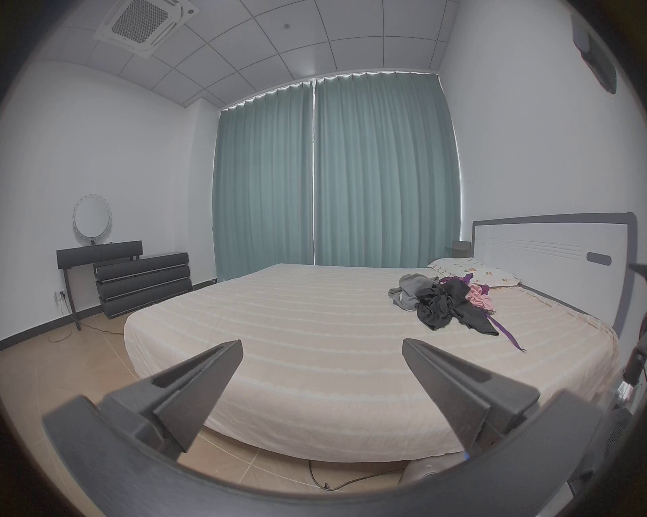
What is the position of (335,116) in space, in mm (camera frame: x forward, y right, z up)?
(1763, 151, 1740)

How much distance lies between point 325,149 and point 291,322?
1.985 meters

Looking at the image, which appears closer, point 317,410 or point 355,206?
point 317,410

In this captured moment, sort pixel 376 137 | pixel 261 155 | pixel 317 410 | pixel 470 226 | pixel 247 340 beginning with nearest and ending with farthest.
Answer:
pixel 317 410, pixel 247 340, pixel 470 226, pixel 376 137, pixel 261 155

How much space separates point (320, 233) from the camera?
2.029 metres

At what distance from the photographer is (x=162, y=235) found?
1.838 meters

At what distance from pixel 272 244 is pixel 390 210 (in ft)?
4.877

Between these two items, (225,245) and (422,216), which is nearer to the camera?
(422,216)

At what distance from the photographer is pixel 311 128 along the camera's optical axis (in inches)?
73.00

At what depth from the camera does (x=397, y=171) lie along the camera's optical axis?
1.714m

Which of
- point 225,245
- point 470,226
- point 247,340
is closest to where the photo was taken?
point 247,340

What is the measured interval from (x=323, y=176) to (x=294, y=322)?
178.2 centimetres

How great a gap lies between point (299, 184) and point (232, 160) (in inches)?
46.89

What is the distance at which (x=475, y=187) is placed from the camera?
4.110ft

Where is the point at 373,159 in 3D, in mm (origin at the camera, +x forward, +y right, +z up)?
(1754, 569, 1110)

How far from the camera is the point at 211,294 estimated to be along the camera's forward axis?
2.729ft

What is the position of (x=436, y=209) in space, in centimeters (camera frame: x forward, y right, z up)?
(168.3, 125.8, 54.1)

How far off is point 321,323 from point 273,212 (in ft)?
6.101

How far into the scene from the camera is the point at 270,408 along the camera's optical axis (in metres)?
0.277

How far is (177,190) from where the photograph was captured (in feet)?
6.199

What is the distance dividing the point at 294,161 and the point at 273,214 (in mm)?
714

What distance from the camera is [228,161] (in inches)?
86.34

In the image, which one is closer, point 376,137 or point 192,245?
point 376,137
